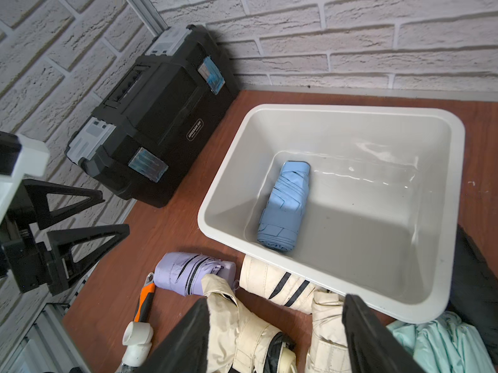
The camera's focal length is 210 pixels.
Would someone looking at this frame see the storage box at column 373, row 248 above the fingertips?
yes
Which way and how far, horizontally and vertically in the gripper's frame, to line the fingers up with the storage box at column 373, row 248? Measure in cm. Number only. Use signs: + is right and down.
[+14.6, +14.2]
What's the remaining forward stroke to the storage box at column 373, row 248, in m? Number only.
0.199
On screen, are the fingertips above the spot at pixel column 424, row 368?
yes
